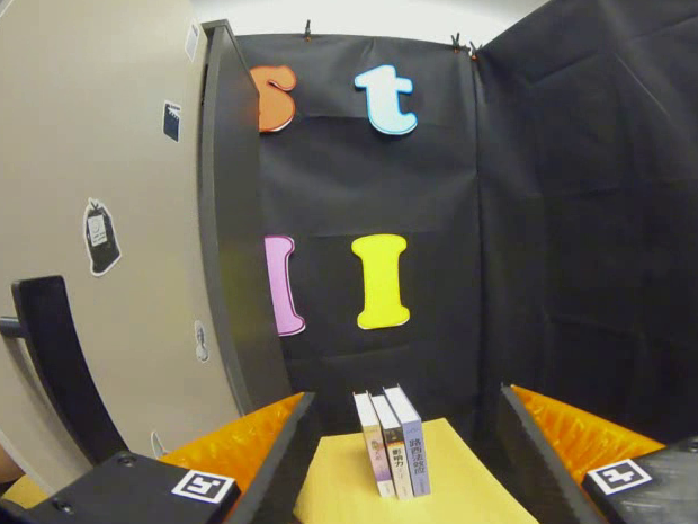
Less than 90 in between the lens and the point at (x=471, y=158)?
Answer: Yes
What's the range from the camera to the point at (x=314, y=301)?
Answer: 38.3 in
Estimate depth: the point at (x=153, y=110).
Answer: 10.2 in
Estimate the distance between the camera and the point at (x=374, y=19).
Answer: 37.7 in
